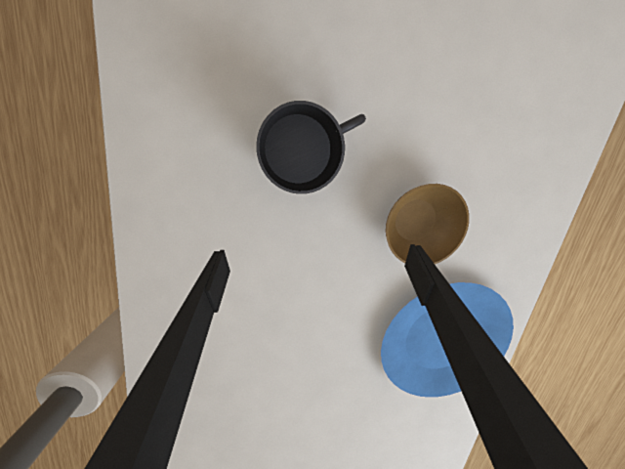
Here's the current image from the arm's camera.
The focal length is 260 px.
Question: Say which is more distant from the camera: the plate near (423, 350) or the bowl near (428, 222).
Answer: plate

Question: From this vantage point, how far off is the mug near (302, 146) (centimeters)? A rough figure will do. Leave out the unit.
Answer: 34

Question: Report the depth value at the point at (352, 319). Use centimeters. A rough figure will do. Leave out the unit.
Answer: 43

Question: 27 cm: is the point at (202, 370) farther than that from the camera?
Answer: Yep.

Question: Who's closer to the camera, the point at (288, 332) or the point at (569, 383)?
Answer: point at (288, 332)

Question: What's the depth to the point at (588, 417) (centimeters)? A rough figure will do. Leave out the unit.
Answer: 169

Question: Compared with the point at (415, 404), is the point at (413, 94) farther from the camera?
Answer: Nope.

